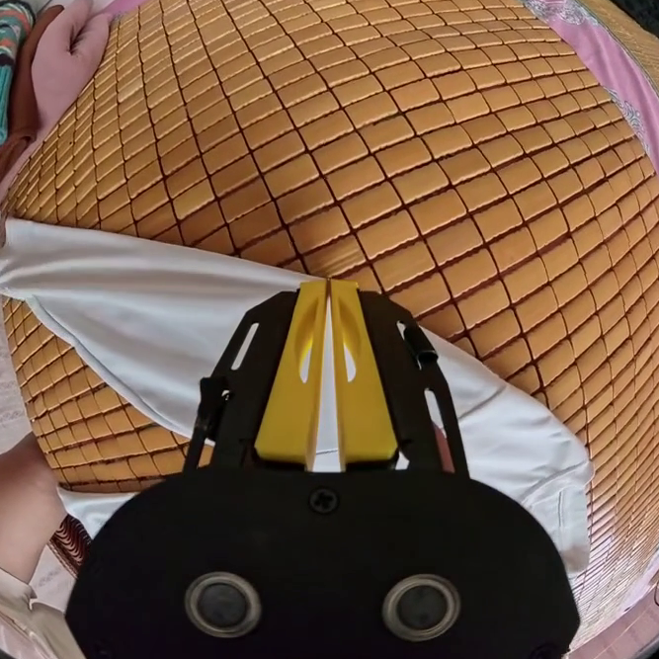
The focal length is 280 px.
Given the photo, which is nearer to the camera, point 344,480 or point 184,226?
point 344,480

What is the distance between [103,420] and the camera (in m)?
0.224

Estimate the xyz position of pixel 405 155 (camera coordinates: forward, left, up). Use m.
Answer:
(0.176, -0.059, 0.129)

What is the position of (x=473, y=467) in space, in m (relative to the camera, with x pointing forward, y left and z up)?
(0.194, -0.114, -0.115)

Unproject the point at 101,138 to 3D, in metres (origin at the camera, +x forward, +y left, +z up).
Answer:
(0.196, 0.264, 0.203)

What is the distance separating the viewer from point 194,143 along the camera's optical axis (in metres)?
0.189

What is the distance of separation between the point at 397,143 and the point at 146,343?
26.2 centimetres

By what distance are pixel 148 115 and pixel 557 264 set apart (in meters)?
0.414

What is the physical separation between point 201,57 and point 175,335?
0.289 meters

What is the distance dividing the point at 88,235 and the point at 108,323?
93 millimetres

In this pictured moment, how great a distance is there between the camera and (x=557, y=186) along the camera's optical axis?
0.166m

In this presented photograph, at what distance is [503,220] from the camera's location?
17.5cm

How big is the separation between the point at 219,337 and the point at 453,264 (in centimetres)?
17.9

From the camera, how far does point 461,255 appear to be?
182mm

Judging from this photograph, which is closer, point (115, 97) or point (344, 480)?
point (344, 480)

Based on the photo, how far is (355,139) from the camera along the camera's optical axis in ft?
0.586

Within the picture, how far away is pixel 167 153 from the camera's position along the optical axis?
0.193m

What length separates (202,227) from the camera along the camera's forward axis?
19.6 centimetres

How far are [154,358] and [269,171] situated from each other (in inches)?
7.04

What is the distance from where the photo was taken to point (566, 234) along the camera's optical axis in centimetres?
17.2
